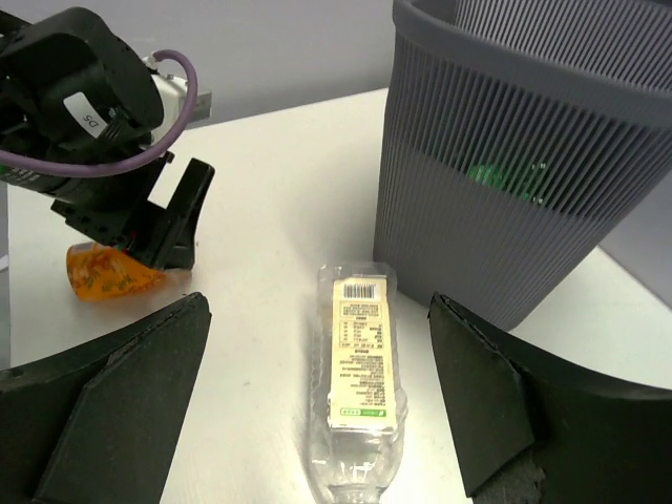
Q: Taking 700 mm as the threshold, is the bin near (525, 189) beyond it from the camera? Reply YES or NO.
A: NO
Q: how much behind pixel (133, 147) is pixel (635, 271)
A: Depth difference is 258 mm.
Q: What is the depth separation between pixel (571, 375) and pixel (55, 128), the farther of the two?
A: It's 149 mm farther away.
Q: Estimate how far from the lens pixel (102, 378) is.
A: 82 mm, roughly.
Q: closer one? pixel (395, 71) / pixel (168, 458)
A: Should be pixel (168, 458).
